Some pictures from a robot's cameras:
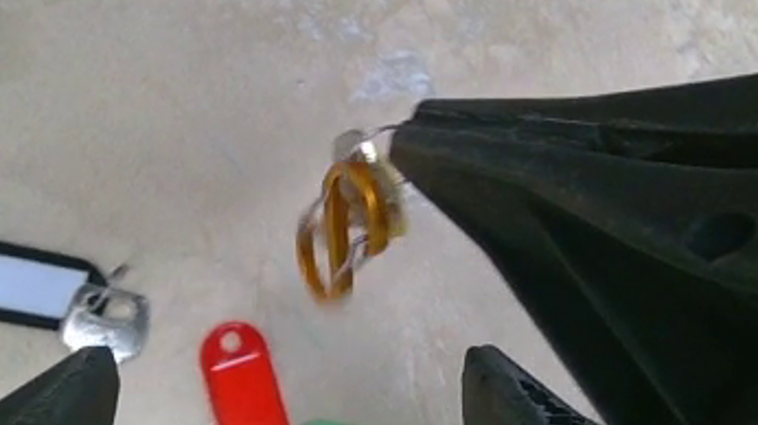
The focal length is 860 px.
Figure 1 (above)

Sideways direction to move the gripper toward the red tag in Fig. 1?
Left
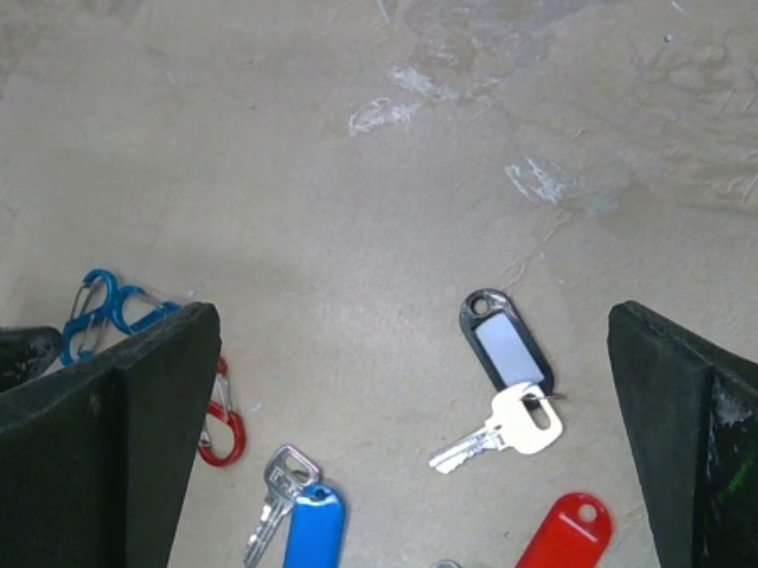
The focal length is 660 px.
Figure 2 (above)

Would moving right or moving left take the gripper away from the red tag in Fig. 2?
Left
